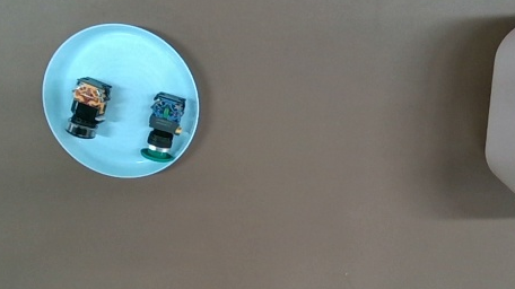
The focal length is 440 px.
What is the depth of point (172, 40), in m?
0.51
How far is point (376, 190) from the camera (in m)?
0.56
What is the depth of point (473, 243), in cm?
58.7
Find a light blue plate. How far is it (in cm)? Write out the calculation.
Pixel: (124, 57)
Edge pixels: (43, 101), (198, 101)
Size in pixels = 198 − 43 = 155 px
Real size ≈ 18.6 cm
Distance from the camera = focal length × real size ÷ size in pixels = 440 × 18.6 ÷ 155 = 52.8 cm
